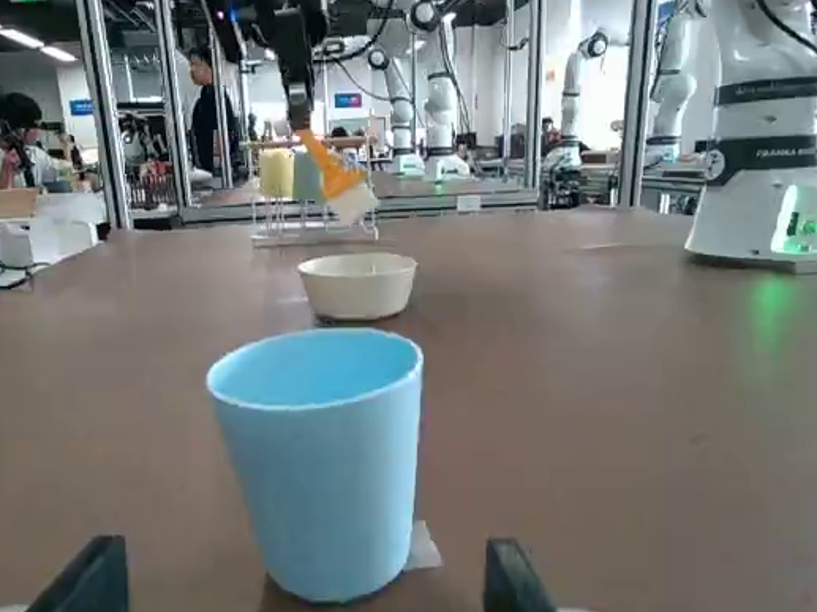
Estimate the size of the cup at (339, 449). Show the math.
True size ≈ 10.3 cm
Edge pixels: (302, 331), (383, 588)
Apparent size = √((383 - 302)² + (588 - 331)²) = 269 px
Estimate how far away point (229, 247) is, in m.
1.09
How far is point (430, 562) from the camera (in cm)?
24.5
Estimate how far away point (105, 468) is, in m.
0.33
